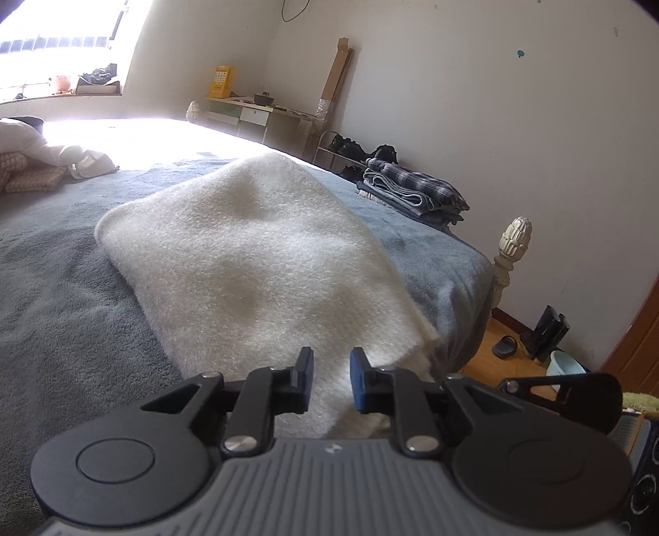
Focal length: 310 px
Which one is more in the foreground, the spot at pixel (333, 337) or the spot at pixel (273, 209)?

The closer one is the spot at pixel (333, 337).

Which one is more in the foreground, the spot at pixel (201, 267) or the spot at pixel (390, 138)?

The closer one is the spot at pixel (201, 267).

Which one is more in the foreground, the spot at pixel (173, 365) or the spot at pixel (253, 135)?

The closer one is the spot at pixel (173, 365).

